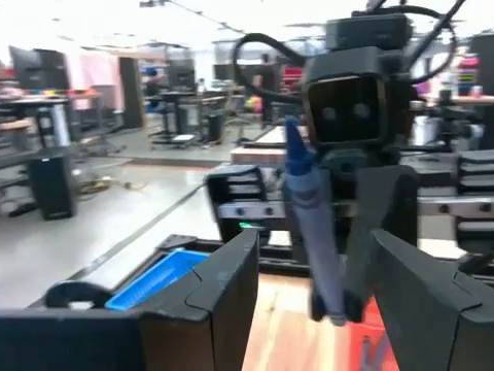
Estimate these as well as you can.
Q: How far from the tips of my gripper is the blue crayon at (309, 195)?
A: Around 28 mm.
